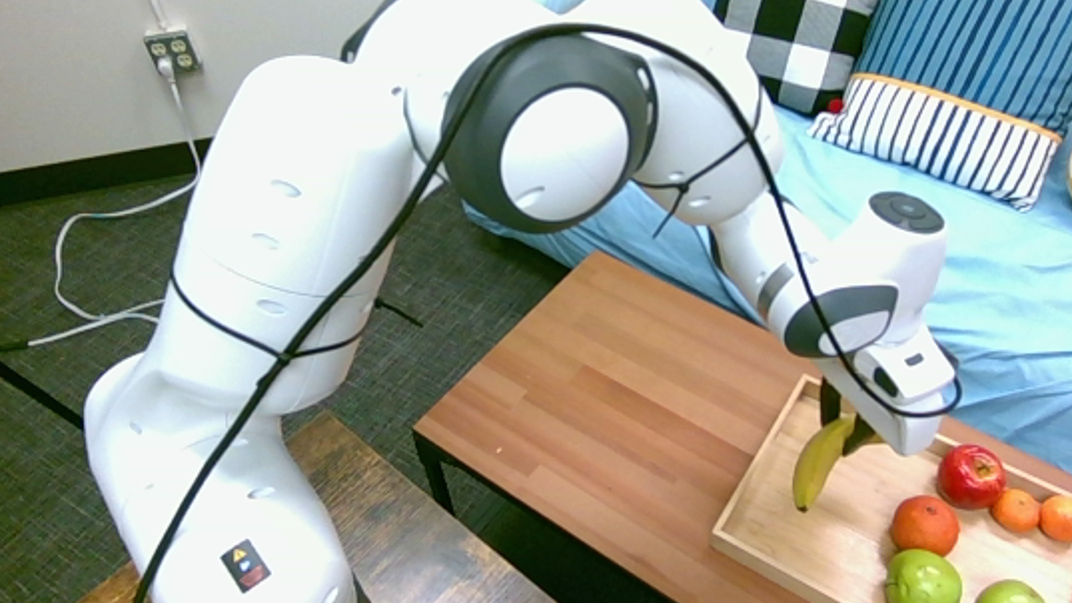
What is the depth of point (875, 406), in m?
0.85
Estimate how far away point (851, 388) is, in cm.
88.5
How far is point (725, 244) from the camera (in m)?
0.79
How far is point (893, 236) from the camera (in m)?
0.71
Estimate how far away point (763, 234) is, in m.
0.77
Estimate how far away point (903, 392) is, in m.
0.78
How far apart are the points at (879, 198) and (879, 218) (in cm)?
3.1
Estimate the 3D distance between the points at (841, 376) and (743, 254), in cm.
21.8
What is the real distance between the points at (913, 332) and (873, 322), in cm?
9.4
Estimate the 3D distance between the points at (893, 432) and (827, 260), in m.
0.23
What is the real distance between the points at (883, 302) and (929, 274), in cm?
5.9
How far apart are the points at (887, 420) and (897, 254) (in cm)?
21.1
